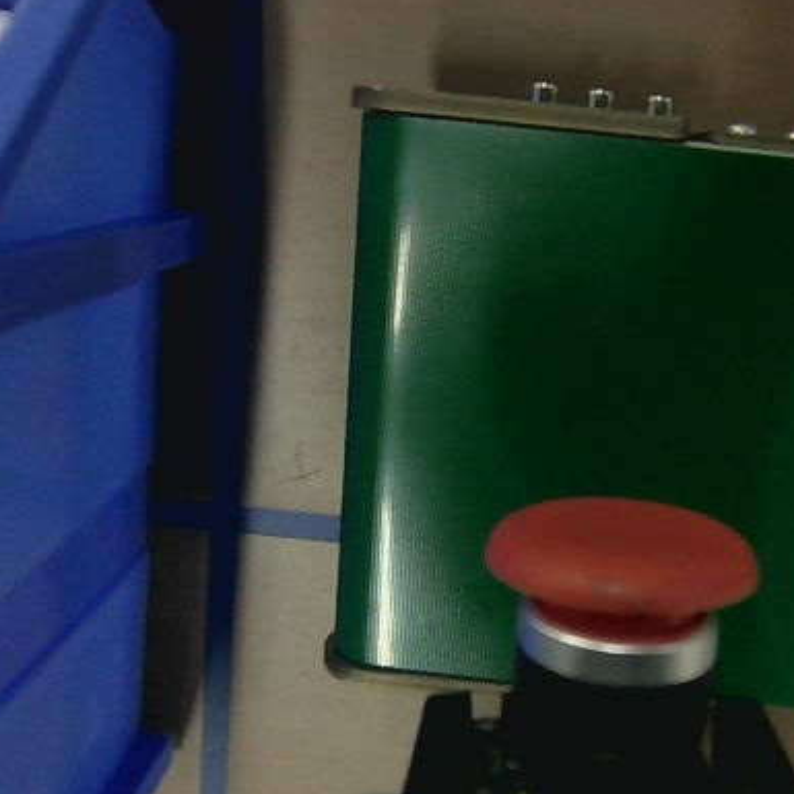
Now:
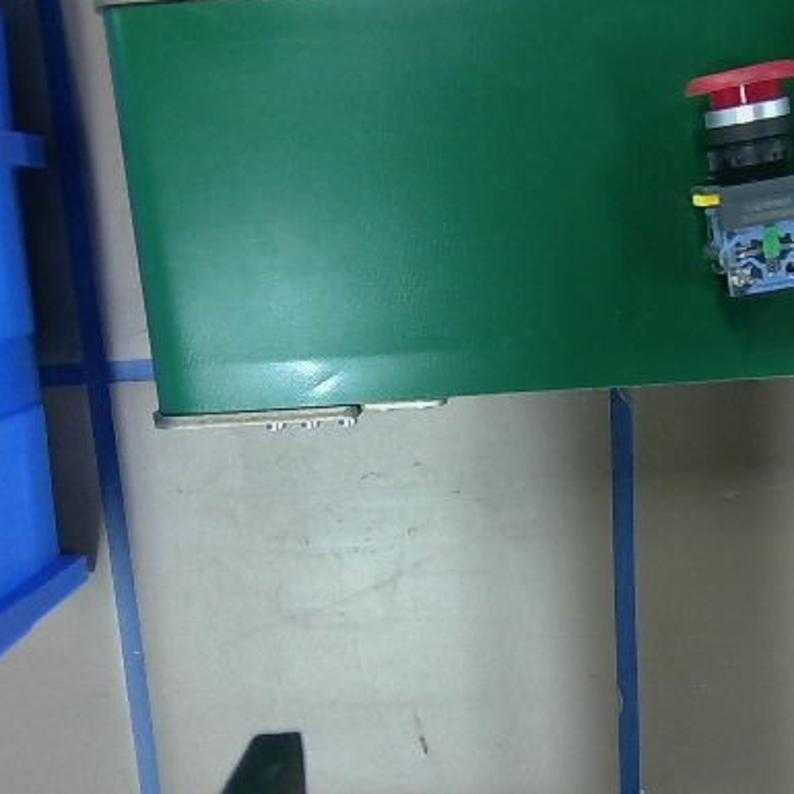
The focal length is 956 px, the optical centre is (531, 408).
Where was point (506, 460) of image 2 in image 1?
hidden
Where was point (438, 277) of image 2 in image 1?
[761, 552]
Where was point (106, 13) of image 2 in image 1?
[373, 117]
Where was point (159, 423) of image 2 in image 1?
[335, 673]
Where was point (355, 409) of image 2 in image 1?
hidden
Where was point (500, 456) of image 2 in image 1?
hidden
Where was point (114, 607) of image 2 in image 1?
out of view
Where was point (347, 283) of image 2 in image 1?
hidden
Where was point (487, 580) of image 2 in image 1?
out of view
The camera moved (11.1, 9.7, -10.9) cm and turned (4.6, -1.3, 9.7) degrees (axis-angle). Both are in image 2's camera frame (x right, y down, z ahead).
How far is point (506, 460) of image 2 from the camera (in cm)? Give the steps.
In image 1: hidden, so can't triangulate
Estimated depth ≈ 44.9 cm
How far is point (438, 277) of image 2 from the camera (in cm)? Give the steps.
In image 1: (761, 552)
Lens distortion: small
With the camera's turn undone = (761, 552) rotated by (-4.6, 1.3, -9.7) degrees = (815, 589)
Disparity in x = 815 - 438 = 377 px
Pixels from centre = 815 - 531 = 284 px
Depth = (focal length · move right - pixels from centre · move ahead) / disparity = (956 · 11.1 - 284 · (-10.9)) / 377 = (10611.6 - (-3095.6)) / 377 = 13707.2 / 377 = 36.4 cm
